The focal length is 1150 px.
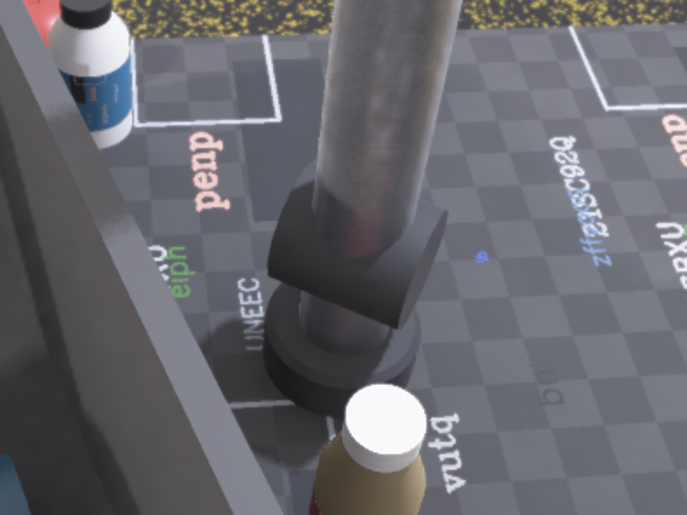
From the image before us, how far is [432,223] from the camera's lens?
0.518 metres

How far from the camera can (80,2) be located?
62.7 cm

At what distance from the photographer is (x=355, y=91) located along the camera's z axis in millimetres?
437

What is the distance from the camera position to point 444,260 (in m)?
0.668

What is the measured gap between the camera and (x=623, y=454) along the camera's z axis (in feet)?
1.963

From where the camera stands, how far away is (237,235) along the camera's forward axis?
66.2cm

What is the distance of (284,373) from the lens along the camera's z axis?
1.898ft

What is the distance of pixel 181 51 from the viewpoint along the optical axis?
29.91 inches

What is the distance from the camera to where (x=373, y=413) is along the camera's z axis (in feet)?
1.419
